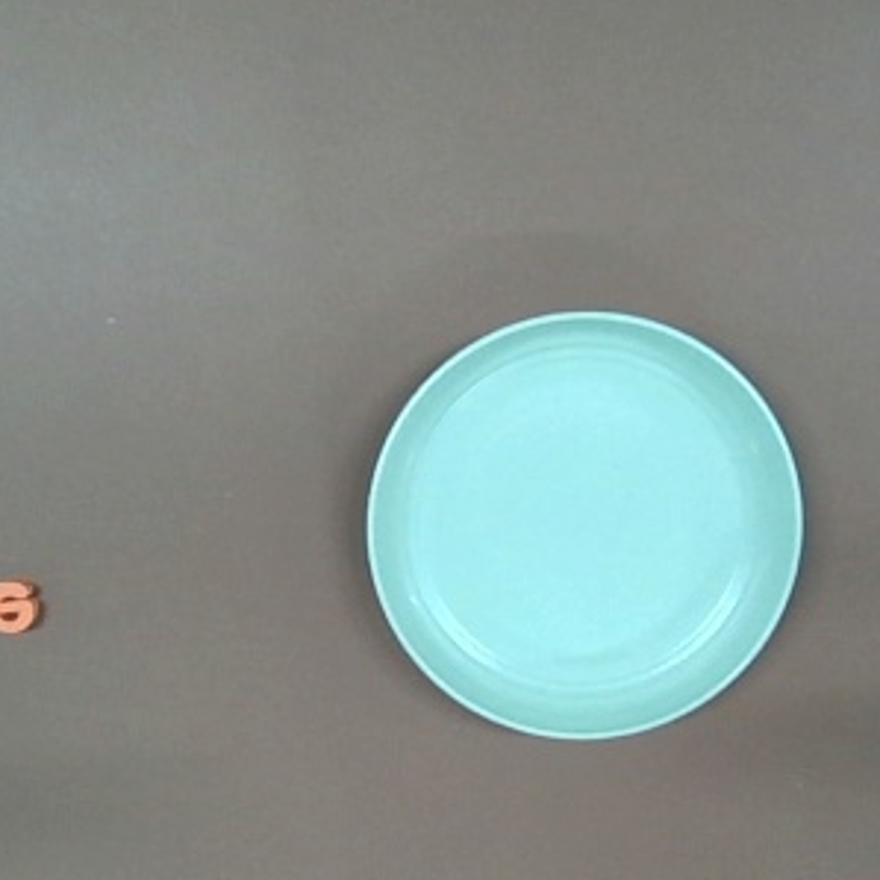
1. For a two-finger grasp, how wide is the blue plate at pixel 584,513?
198 millimeters.
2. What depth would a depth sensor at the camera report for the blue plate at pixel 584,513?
538 millimeters.
